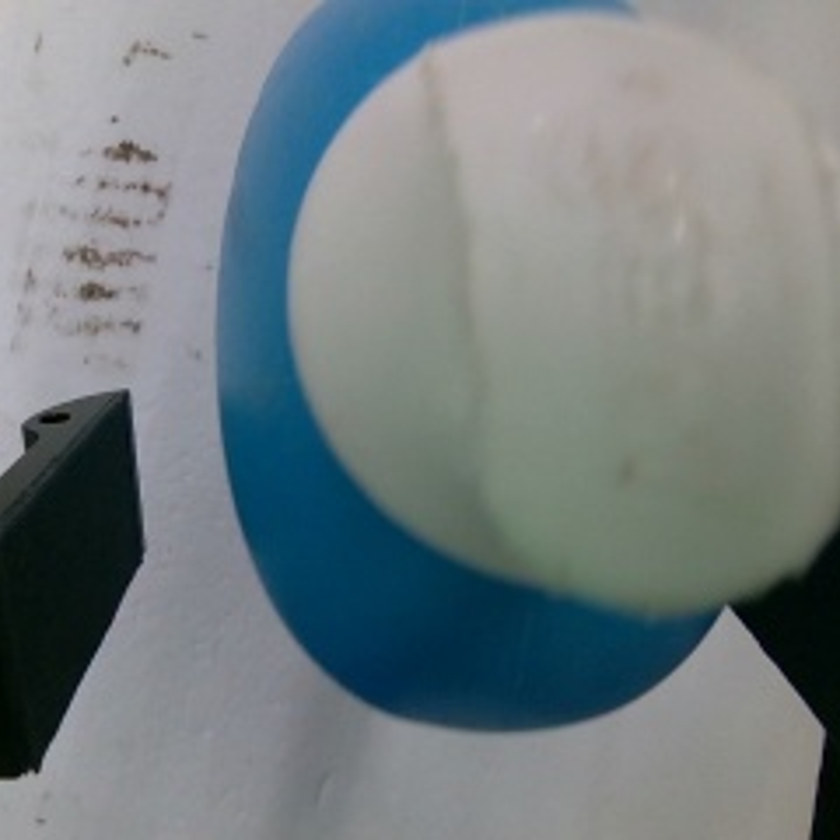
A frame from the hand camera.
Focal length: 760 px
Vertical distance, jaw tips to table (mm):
117
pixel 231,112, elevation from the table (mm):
0
